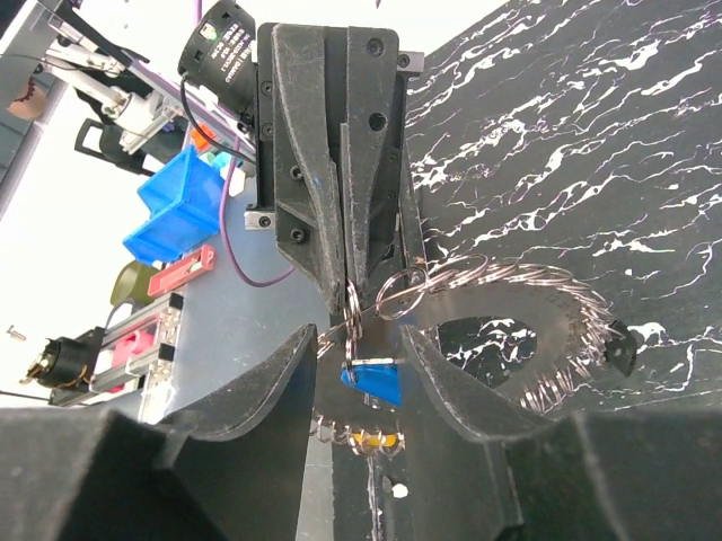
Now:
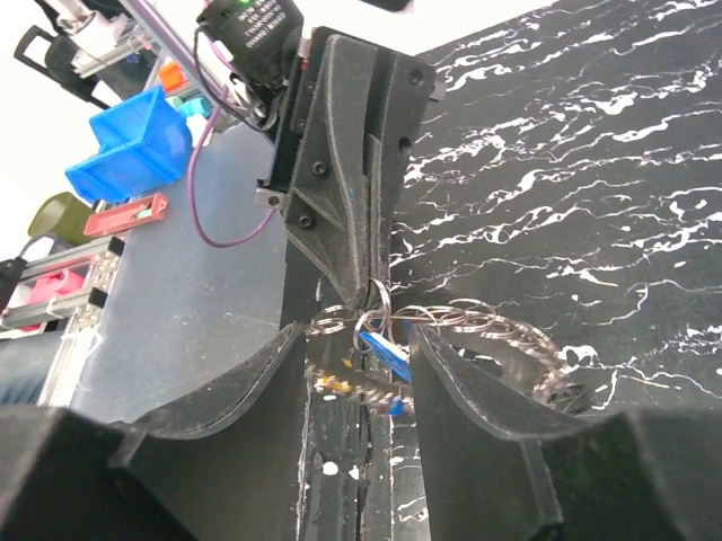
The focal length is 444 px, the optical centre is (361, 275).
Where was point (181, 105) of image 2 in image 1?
[213, 159]
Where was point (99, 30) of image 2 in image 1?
[137, 109]
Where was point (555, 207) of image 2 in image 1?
[590, 180]
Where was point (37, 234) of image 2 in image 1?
[118, 302]
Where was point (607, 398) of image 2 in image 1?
[686, 377]
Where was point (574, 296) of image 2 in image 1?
[628, 271]
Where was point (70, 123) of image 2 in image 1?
[131, 196]
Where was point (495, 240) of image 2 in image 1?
[532, 227]
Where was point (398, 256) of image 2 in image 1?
[435, 263]
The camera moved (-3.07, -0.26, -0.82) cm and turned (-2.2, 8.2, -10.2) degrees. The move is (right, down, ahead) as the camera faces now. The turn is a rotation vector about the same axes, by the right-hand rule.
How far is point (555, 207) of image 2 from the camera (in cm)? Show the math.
In image 1: (590, 180)
Lens distortion: small
With the camera's turn undone = (590, 180) rotated by (2.2, -8.2, 10.2) degrees = (530, 203)
Parallax in x = 530 − 555 = -25 px
Pixels from centre = 530 − 361 = 169 px
Depth = (focal length × move right − pixels from centre × move ahead) ÷ parallax = (444 × (-3.07) − 169 × (-0.82)) ÷ (-25) = (-1363.08 − (-138.58)) ÷ (-25) = -1224.5 ÷ (-25) = 49.0 cm
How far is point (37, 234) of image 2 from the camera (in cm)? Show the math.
In image 1: (118, 302)
Lens distortion: small
With the camera's turn undone = (118, 302) rotated by (2.2, -8.2, 10.2) degrees = (28, 233)
Parallax in x = 28 − 37 = -9 px, too small to triangulate
Depth by eye ≈ 213.7 cm
